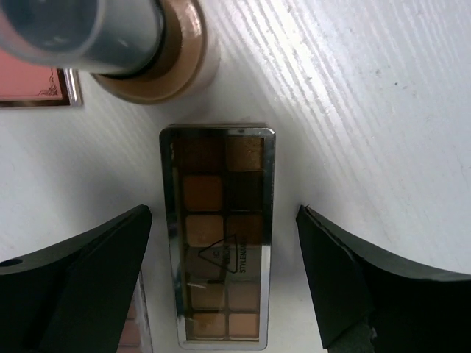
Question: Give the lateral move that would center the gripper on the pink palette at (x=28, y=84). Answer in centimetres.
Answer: left 8.2 centimetres

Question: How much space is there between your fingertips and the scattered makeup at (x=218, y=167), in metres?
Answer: 0.028 metres

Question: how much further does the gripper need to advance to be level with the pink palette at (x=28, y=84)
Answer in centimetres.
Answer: 2.6 centimetres

